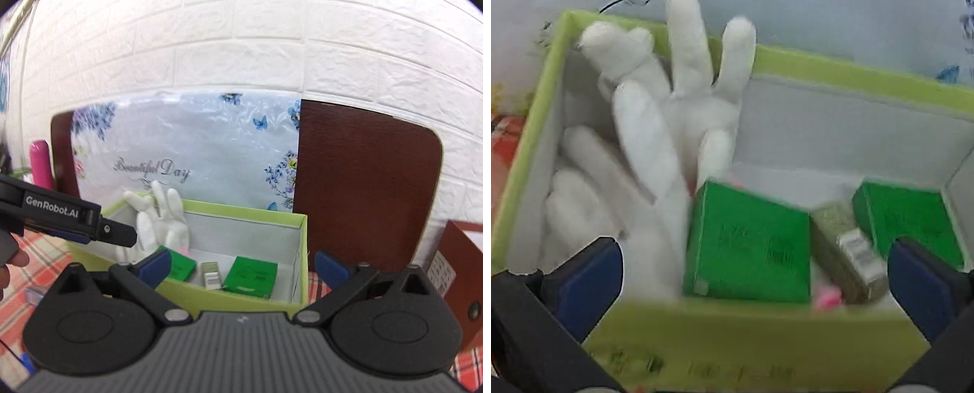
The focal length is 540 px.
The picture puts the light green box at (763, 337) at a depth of 0.185m.
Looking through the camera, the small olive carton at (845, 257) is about 0.287m away.
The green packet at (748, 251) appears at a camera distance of 0.261m.
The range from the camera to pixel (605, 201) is 0.272m.
